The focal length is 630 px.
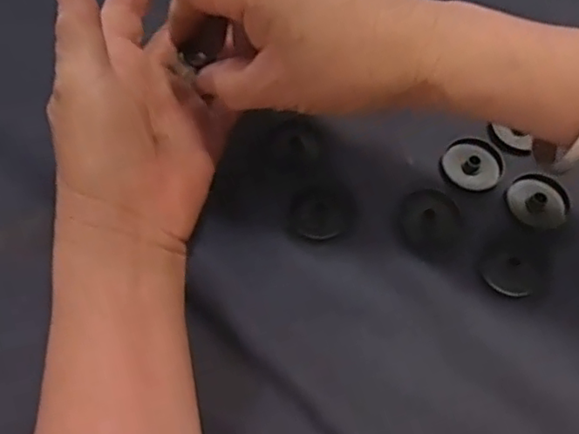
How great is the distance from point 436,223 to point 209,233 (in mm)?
118

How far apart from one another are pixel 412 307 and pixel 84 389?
15.8cm

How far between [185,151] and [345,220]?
0.093 meters

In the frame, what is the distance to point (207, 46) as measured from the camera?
0.310m

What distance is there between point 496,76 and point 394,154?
0.367ft

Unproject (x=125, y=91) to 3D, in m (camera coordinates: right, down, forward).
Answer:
(-0.071, -0.054, 0.272)

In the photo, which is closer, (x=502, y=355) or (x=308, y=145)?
(x=502, y=355)

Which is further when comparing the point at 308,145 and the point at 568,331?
the point at 308,145

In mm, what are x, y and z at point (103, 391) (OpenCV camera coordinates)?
(-72, 68, 244)

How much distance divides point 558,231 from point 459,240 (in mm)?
51

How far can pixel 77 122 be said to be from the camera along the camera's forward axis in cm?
25.6

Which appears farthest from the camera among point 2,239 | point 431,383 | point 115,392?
point 2,239

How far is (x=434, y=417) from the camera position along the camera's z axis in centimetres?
29.4

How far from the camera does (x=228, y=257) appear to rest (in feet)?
1.026

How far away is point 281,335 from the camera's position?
0.298 metres

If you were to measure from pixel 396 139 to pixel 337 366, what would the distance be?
0.427 feet

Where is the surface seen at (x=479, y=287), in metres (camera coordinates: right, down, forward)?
(0.095, 0.035, 0.314)

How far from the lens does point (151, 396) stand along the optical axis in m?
0.252

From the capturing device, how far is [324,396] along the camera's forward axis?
0.291 metres

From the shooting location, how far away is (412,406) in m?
0.296

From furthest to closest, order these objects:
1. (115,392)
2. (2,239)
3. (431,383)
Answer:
(2,239) → (431,383) → (115,392)

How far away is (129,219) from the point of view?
26.4 centimetres

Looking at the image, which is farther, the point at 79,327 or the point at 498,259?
the point at 498,259
